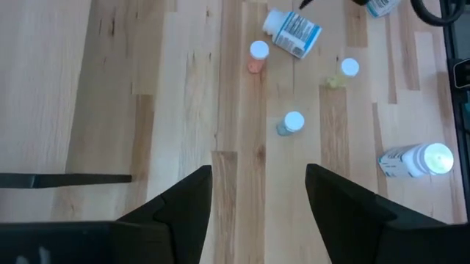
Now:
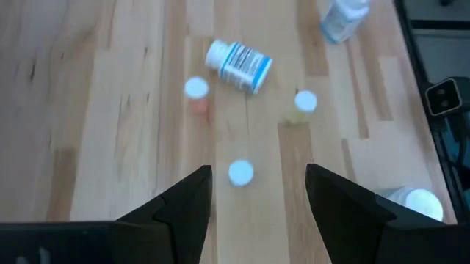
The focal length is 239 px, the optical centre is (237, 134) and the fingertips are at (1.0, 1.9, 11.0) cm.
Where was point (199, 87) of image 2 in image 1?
[262, 49]
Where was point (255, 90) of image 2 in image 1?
[303, 55]
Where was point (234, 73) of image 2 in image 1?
[288, 38]
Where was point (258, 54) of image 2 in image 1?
[310, 22]
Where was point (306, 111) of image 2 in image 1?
[348, 77]
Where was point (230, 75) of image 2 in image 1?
[285, 39]
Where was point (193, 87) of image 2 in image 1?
[257, 48]
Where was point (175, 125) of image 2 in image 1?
[233, 82]
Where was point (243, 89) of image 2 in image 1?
[293, 53]
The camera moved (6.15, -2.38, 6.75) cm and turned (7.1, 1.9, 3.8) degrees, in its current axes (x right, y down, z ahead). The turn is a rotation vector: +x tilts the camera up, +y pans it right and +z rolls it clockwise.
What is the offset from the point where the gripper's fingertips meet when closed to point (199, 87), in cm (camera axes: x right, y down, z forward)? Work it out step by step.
In image 1: (262, 49)
Lens distortion: small
Without the rotation = (262, 49) rotated by (-7.1, -1.9, -3.8) degrees = (249, 80)
Disparity in x = 249 - 199 = 50 px
Pixels from centre = 249 - 237 = 12 px
Depth = (focal length * move right - pixels from centre * move ahead) / disparity = (239 * 6.15 - 12 * 6.75) / 50 = (1469.85 - 81) / 50 = 1388.85 / 50 = 27.8 cm
Right of the camera = (x - centre x) * depth / focal length = (199 - 237) * 27.8 / 239 = -4.4 cm
Down from the camera = (y - centre y) * depth / focal length = (87 - 134) * 27.8 / 239 = -5.5 cm
From the fingertips = (right, down, depth) - fingertips = (-4.4, -5.5, 27.8) - (1.0, 1.9, 11.0) = (-5.4, -7.4, 16.8) cm
Is that point where the fingertips would close? no
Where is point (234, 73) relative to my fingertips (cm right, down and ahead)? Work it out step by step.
In image 1: (288, 38)
Lens distortion: small
Without the rotation = (288, 38) rotated by (-7.1, -1.9, -3.8) degrees = (273, 69)
Disparity in x = 273 - 234 = 39 px
Pixels from centre = 273 - 237 = 36 px
Depth = (focal length * move right - pixels from centre * move ahead) / disparity = (239 * 6.15 - 36 * 6.75) / 39 = (1469.85 - 243) / 39 = 1226.85 / 39 = 31.5 cm
Right of the camera = (x - centre x) * depth / focal length = (234 - 237) * 31.5 / 239 = -0.4 cm
Down from the camera = (y - centre y) * depth / focal length = (73 - 134) * 31.5 / 239 = -8.0 cm
From the fingertips = (right, down, depth) - fingertips = (-0.4, -8.0, 31.5) - (1.0, 1.9, 11.0) = (-1.4, -9.9, 20.5) cm
Is that point where the fingertips would close? no
